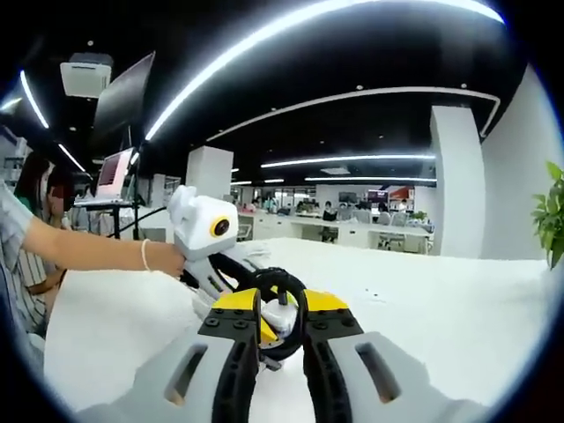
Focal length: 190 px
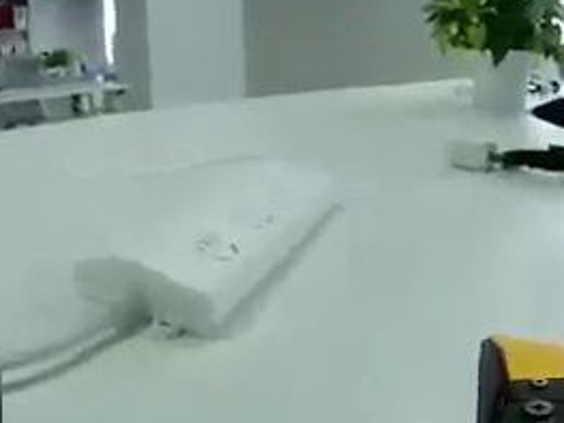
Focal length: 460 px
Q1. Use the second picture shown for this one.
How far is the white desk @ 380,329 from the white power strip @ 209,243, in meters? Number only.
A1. 0.1

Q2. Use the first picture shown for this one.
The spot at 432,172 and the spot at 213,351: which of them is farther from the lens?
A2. spot at 432,172

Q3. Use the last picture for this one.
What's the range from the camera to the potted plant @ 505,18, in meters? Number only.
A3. 0.8

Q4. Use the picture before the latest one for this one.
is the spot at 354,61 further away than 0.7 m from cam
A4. Yes

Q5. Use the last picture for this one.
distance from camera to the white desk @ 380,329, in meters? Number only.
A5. 0.2

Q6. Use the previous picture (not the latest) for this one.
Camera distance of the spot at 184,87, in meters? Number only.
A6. 2.1

